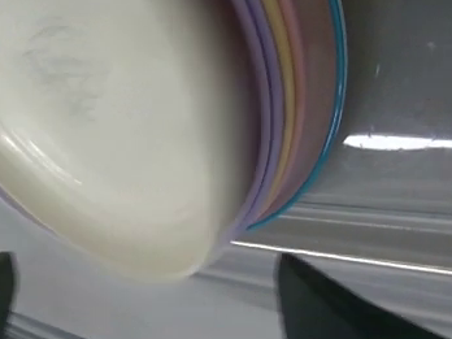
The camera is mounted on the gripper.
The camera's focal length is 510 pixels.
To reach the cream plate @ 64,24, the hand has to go left.
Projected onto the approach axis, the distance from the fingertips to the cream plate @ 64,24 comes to 10.1 cm.
